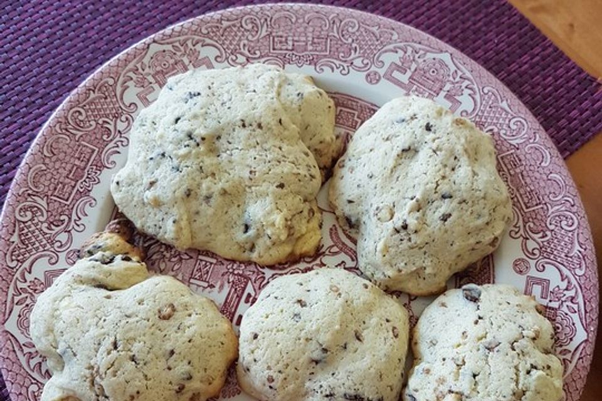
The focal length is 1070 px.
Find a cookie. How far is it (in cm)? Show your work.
Pixel: (231, 164)
Edge pixels: (113, 194), (335, 138)
Size in pixels = √((335 − 113)² + (194 − 138)²) = 229 px
Real size ≈ 9.5 cm
Distance from the camera = focal length × real size / size in pixels = 1070 × 9.5 / 229 = 44.4 cm
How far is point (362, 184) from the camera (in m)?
0.447
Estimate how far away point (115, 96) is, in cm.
48.0
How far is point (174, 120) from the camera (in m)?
0.447
